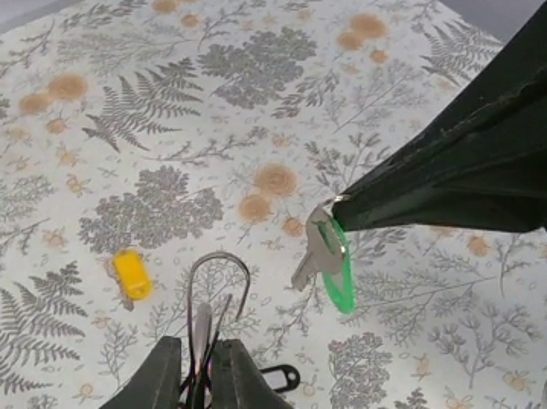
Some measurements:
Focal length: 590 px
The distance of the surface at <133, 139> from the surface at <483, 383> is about 38.4 centimeters.
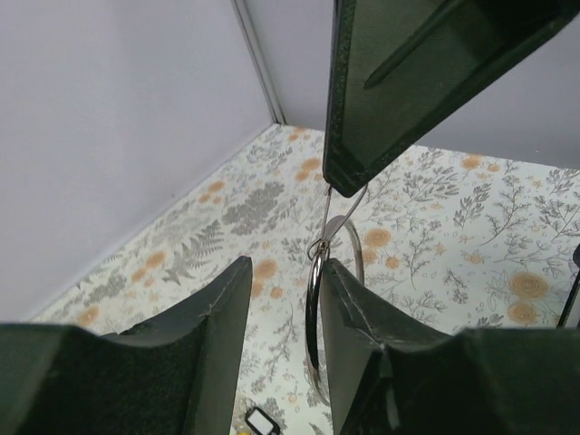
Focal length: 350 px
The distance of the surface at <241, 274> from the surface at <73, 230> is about 69.8 centimeters.
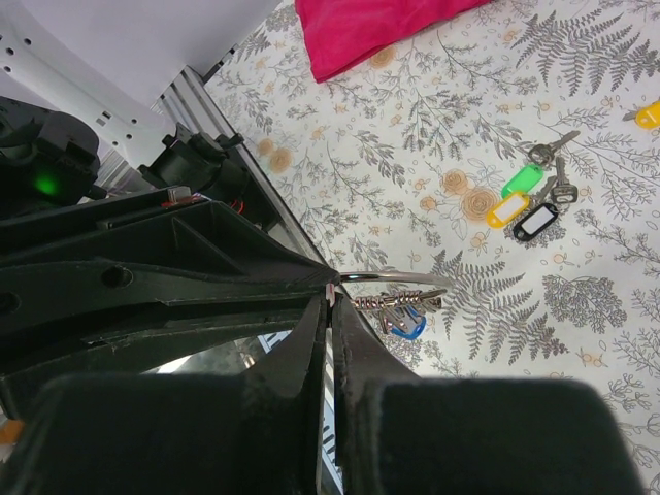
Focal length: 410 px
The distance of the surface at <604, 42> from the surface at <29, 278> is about 54.2 centimeters.
